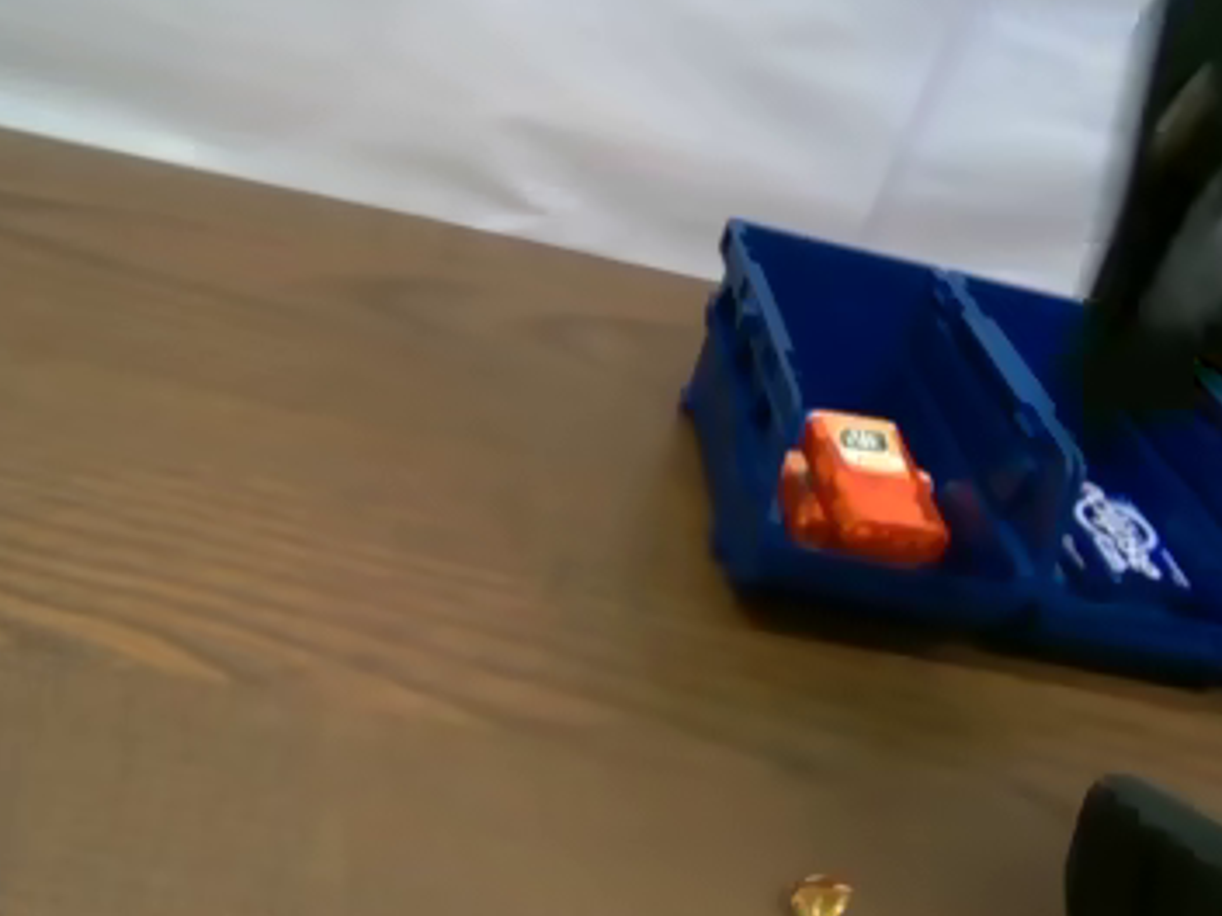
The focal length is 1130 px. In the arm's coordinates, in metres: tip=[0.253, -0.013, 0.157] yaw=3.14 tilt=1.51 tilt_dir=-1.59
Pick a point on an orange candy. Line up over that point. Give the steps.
Orange candy: pixel (859, 480)
Spot straight below the gripper: below the picture
Gap right in the picture: about 0.137 m
Gap up in the picture: about 0.272 m
Picture right, in the arm's axes = (cos(yaw), sin(yaw)) = (cos(3.14), sin(3.14)) = (-1.000, 0.002)
Picture up, in the arm's axes = (-sin(yaw), cos(yaw)) = (-0.002, -1.000)
Move = gap right * picture right + gap up * picture up = 0.137 * (-1.000, 0.002) + 0.272 * (-0.002, -1.000) = (-0.138, -0.272) m
Target = tip + move = (0.253, -0.013) + (-0.138, -0.272) = (0.115, -0.285) m
Distance to move = sqrt((-0.138)^2 + (-0.272)^2) = 0.305 m
Already lined up (within 0.02 m)? 0.305 >= 0.02, so no
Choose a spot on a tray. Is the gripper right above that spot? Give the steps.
Tray: pixel (1154, 549)
Spot straight below the gripper: below the picture
Gap right in the picture: about 0.253 m
Gap up in the picture: about 0.277 m
Picture right, in the arm's axes = (cos(yaw), sin(yaw)) = (cos(3.14), sin(3.14)) = (-1.000, 0.002)
Picture up, in the arm's axes = (-sin(yaw), cos(yaw)) = (-0.002, -1.000)
Move = gap right * picture right + gap up * picture up = 0.253 * (-1.000, 0.002) + 0.277 * (-0.002, -1.000) = (-0.254, -0.276) m
Target = tip + move = (0.253, -0.013) + (-0.254, -0.276) = (-0.001, -0.289) m
Distance to move = sqrt((-0.254)^2 + (-0.276)^2) = 0.375 m
Lined up (within 0.02 m)? 0.375 >= 0.02, so no
